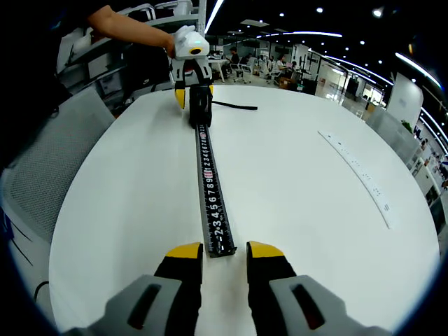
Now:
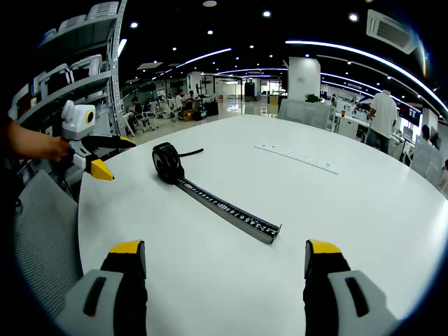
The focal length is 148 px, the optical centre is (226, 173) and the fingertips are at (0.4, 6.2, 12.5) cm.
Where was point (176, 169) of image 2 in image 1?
[203, 112]
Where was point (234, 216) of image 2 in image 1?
[205, 192]
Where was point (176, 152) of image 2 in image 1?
[209, 96]
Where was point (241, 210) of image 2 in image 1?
[220, 190]
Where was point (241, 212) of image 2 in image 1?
[218, 193]
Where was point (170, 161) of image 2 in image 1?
[198, 102]
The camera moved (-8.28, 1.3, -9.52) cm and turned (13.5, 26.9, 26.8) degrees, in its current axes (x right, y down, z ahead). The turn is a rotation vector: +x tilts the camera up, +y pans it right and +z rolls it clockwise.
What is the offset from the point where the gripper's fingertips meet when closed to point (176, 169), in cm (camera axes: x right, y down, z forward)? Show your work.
Same point in image 1: (203, 112)
Lens distortion: small
With the camera's turn undone = (203, 112) rotated by (-13.5, -26.9, -26.8) degrees = (102, 177)
Parallax in x = 102 − 176 = -74 px
Pixels from centre = 102 − 226 = -124 px
Depth = (focal length × move right − pixels from centre × move ahead) ÷ parallax = (148 × (-8.28) − (-124) × (-9.52)) ÷ (-74) = (-1225.44 − 1180.48) ÷ (-74) = -2405.92 ÷ (-74) = 32.5 cm
Right of the camera ≈ -11.4 cm
Down from the camera ≈ -0.9 cm
From the fingertips = (right, down, depth) − fingertips = (-11.4, -0.9, 32.5) − (0.4, 6.2, 12.5) = (-11.8, -7.1, 20.0) cm
Between the fingers? no
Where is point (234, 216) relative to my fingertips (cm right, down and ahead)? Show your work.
Same point in image 1: (205, 192)
Lens distortion: small
With the camera's turn undone = (205, 192) rotated by (-13.5, -26.9, -26.8) degrees = (145, 265)
Parallax in x = 145 − 234 = -89 px
Pixels from centre = 145 − 226 = -81 px
Depth = (focal length × move right − pixels from centre × move ahead) ÷ parallax = (148 × (-8.28) − (-81) × (-9.52)) ÷ (-89) = (-1225.44 − 771.12) ÷ (-89) = -1996.56 ÷ (-89) = 22.4 cm
Right of the camera ≈ 1.2 cm
Down from the camera ≈ 6.8 cm
From the fingertips = (right, down, depth) − fingertips = (1.2, 6.8, 22.4) − (0.4, 6.2, 12.5) = (0.8, 0.6, 9.9) cm
Between the fingers? no
